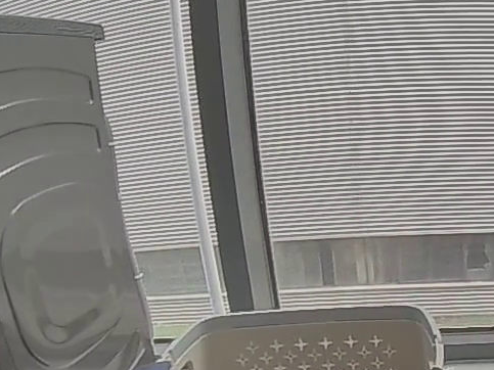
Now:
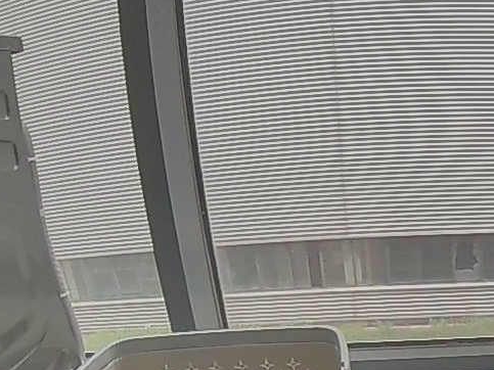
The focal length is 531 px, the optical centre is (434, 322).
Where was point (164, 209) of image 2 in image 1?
[228, 198]
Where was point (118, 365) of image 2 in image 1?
[204, 341]
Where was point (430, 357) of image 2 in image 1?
[478, 343]
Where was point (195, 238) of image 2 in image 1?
[254, 229]
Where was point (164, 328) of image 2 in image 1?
[217, 315]
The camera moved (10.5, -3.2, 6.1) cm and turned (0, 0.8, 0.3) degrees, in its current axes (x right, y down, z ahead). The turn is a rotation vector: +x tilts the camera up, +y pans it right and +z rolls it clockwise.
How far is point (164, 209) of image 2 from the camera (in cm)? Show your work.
Match in image 1: (228, 198)
Lens distortion: too large to triangulate
Estimated depth ≈ 104.8 cm
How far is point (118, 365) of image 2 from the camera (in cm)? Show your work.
Match in image 1: (204, 341)
Lens distortion: too large to triangulate
Estimated depth ≈ 71.9 cm
